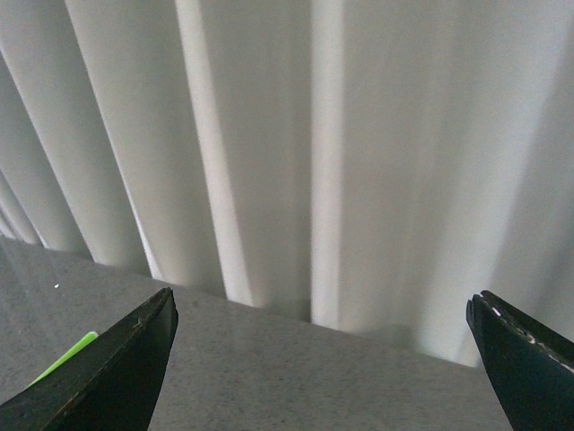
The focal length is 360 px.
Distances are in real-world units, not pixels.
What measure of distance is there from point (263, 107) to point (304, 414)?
357 millimetres

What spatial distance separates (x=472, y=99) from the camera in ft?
1.09

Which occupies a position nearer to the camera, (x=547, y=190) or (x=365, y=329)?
(x=547, y=190)

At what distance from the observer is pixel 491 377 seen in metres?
0.09

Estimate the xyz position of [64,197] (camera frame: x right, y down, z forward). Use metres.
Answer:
(-0.404, -0.041, 0.641)

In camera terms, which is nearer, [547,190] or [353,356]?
[547,190]

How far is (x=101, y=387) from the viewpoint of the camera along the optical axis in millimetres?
67

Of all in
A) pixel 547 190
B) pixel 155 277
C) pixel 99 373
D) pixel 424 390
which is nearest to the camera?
pixel 99 373

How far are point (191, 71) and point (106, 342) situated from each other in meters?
0.36

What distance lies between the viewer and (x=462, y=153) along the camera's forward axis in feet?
1.17

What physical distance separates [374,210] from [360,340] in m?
0.20

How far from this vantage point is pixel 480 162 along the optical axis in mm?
335

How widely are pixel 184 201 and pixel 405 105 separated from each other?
0.34 meters

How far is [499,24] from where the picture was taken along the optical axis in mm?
286

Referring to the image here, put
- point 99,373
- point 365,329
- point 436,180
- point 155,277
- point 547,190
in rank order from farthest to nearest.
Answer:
point 155,277
point 365,329
point 436,180
point 547,190
point 99,373

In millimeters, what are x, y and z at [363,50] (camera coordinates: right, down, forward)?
(68, -150, 315)

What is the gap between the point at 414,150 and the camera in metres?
0.39

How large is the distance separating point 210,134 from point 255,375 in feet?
1.00

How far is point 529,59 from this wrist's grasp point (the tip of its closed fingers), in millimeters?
285

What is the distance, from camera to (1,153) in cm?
60.2

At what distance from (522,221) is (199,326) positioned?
43.7 centimetres

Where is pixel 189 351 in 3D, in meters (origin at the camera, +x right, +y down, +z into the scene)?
(-0.136, 0.183, 0.496)

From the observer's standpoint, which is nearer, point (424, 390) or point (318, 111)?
point (318, 111)

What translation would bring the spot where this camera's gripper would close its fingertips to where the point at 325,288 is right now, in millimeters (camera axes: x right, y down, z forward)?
(43, 70, 381)

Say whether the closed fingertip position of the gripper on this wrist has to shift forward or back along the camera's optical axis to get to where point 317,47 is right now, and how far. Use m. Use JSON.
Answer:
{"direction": "forward", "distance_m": 0.225}

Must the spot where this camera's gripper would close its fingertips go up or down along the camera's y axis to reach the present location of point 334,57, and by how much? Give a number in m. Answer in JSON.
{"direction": "up", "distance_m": 0.166}

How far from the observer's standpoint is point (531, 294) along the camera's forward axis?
412 millimetres
